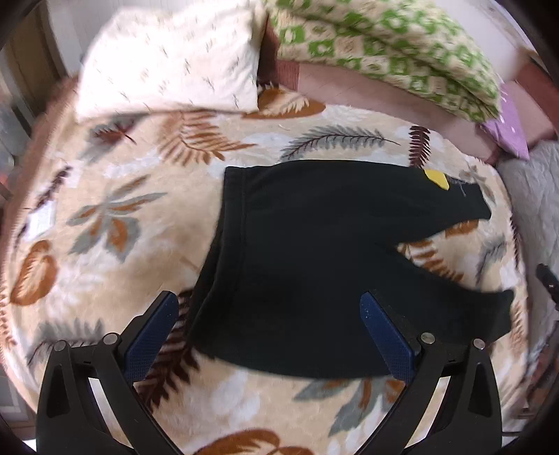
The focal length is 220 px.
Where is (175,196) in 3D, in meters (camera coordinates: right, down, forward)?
(-0.119, -0.043, 0.254)

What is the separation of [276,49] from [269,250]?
38.6cm

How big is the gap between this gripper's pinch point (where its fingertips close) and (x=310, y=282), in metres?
0.09

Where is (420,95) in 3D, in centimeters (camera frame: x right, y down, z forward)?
(30.4, -26.8, 28.8)

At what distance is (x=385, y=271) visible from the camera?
0.708 feet

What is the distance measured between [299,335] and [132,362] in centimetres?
16.4

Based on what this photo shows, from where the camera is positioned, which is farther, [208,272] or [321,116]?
[321,116]

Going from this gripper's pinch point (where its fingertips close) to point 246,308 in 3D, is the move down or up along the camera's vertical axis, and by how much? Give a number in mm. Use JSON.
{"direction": "down", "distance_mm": 41}

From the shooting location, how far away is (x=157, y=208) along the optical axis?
24.4 centimetres

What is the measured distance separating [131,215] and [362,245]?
0.932ft

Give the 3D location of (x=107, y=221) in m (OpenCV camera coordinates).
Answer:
(-0.216, -0.012, 0.230)

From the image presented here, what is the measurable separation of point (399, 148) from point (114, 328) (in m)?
0.53

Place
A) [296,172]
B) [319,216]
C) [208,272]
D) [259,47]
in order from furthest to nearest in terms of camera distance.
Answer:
1. [259,47]
2. [296,172]
3. [319,216]
4. [208,272]

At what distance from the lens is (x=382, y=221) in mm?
244

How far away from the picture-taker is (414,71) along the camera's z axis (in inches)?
9.43

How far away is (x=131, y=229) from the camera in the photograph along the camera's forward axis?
22.8 centimetres

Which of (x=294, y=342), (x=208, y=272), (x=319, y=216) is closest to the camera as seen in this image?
(x=294, y=342)

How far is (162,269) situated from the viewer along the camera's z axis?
21.1 cm

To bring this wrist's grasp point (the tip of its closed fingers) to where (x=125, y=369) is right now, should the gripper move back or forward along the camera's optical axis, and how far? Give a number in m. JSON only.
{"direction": "back", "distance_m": 0.078}

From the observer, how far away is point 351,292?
0.20 m

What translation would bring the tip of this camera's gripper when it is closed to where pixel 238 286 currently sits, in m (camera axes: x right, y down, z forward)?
(-0.029, 0.020, 0.072)

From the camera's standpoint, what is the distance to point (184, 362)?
0.563 ft

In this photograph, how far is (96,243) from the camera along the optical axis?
21.4cm

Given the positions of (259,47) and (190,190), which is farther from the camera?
(259,47)

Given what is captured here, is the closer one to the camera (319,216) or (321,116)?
(319,216)

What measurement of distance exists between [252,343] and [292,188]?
0.596ft

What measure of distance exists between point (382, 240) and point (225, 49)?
364 mm
